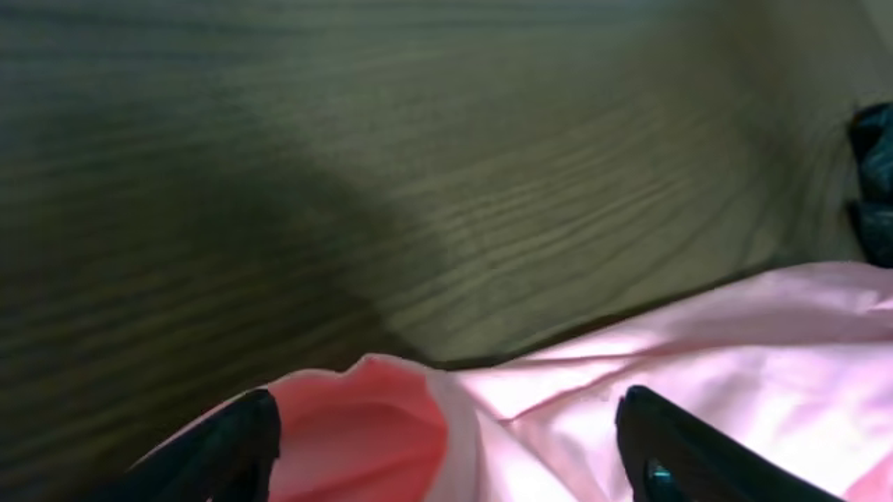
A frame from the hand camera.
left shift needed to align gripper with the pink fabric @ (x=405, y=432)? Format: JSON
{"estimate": true}
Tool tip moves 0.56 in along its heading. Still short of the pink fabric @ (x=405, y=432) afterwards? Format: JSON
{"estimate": true}
